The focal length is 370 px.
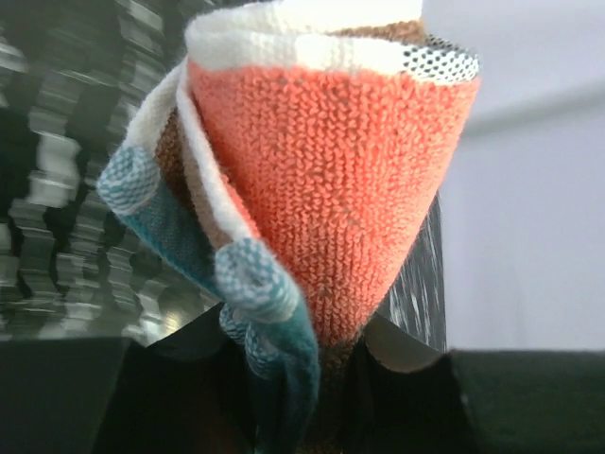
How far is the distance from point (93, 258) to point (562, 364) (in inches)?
11.80

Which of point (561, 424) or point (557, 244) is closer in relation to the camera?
point (561, 424)

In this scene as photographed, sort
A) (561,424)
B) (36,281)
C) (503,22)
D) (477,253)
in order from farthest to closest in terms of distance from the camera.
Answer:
(477,253) > (503,22) > (36,281) > (561,424)

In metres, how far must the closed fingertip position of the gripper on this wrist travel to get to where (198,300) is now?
0.217

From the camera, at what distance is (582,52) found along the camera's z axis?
70.8 centimetres

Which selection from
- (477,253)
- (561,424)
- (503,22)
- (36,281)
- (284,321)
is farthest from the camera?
(477,253)

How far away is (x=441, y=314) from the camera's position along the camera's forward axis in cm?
83.0

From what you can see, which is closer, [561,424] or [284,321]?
[561,424]

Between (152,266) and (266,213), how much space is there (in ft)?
0.896

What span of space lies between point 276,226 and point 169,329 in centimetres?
28.5

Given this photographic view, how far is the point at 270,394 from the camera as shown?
74mm

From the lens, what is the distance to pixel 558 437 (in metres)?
0.029

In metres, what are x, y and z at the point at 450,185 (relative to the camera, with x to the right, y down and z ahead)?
(0.376, -0.114, 0.943)

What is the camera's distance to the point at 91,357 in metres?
0.033

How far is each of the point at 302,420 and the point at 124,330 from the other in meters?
0.254

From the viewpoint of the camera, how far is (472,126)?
934 mm

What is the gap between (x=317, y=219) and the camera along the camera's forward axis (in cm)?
6.4

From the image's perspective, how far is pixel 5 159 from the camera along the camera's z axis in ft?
0.775

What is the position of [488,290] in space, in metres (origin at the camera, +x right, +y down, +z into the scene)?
(0.429, 0.140, 0.853)

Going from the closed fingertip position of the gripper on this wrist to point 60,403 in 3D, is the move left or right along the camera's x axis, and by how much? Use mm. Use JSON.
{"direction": "left", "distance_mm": 18}

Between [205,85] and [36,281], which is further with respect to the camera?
[36,281]

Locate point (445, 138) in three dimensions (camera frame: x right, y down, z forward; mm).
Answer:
(25, -16, 64)

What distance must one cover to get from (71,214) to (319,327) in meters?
0.256

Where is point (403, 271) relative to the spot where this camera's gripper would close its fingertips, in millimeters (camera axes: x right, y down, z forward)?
(188, 58, 542)

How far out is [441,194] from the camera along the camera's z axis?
95.2 cm

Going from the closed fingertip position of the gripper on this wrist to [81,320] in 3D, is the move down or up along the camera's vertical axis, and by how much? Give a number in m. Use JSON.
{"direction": "down", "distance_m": 0.045}

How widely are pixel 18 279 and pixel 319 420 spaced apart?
0.244 meters
